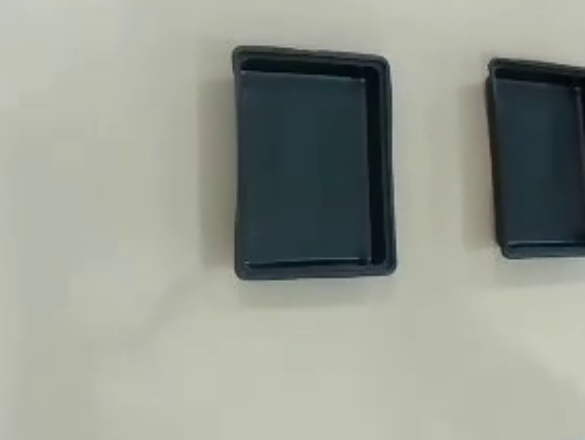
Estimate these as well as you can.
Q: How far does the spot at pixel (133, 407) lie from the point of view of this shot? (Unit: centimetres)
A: approx. 59 centimetres
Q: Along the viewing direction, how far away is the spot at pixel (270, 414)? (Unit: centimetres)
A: approx. 62 centimetres
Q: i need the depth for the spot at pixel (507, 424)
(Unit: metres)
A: approx. 0.68 metres
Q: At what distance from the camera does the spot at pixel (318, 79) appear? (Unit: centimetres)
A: approx. 65 centimetres
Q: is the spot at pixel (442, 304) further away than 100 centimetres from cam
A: no
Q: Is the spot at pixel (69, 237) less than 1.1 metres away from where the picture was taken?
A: yes
